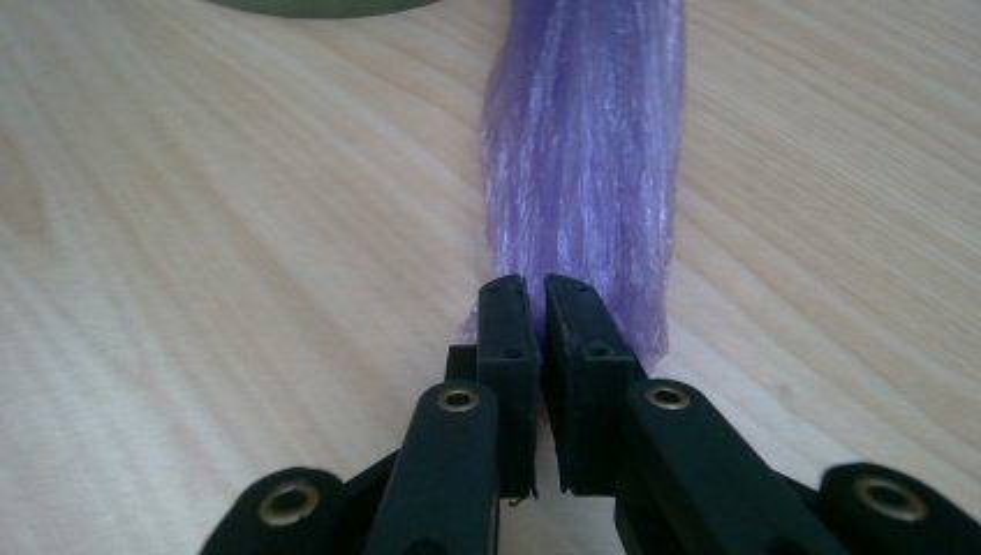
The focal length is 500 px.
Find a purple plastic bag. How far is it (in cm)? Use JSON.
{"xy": [586, 79], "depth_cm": 15.2}
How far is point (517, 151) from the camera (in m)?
0.14
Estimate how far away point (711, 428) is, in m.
0.06
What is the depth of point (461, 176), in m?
0.14
